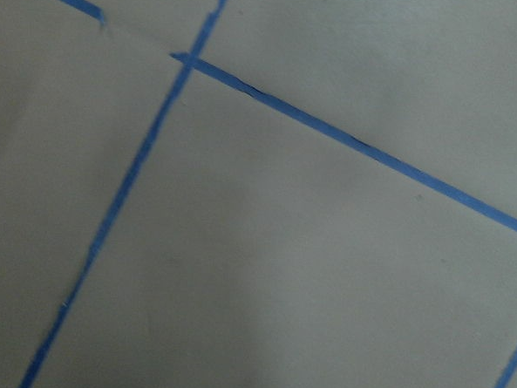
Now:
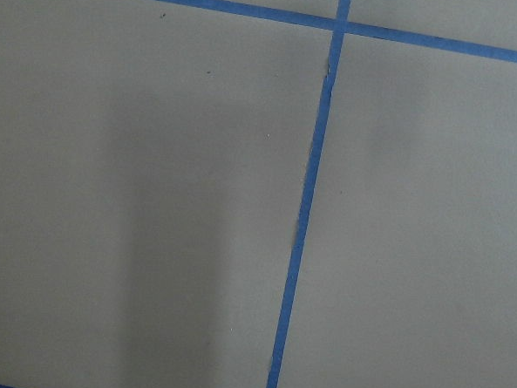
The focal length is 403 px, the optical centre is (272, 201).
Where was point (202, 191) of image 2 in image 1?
[400, 367]
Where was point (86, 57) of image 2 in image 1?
[331, 212]
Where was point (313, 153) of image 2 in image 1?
[512, 360]
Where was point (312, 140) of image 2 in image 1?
[515, 349]
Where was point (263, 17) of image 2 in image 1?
[508, 226]
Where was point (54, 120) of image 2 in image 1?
[280, 262]
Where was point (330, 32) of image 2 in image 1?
out of view
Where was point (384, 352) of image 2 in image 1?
out of view
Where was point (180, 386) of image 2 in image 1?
out of view
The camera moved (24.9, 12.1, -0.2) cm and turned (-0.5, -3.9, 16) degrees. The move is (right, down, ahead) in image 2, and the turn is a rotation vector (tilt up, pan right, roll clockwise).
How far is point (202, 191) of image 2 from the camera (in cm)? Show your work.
In image 1: (400, 367)
Lens distortion: small
Corrected for the turn = (400, 367) rotated by (0.5, 3.9, -16) degrees = (472, 321)
Parallax in x = 472 - 202 = 270 px
Pixels from centre = 472 - 272 = 200 px
Depth = (focal length * move right - pixels from centre * move ahead) / parallax = (403 * 24.9 - 200 * (-0.2)) / 270 = (10034.7 - (-40)) / 270 = 10074.7 / 270 = 37.3 cm
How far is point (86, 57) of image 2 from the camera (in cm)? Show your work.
In image 1: (331, 212)
Lens distortion: small
Corrected for the turn = (331, 212) rotated by (0.5, 3.9, -16) degrees = (359, 188)
Parallax in x = 359 - 86 = 273 px
Pixels from centre = 359 - 272 = 87 px
Depth = (focal length * move right - pixels from centre * move ahead) / parallax = (403 * 24.9 - 87 * (-0.2)) / 273 = (10034.7 - (-17.4)) / 273 = 10052.1 / 273 = 36.8 cm
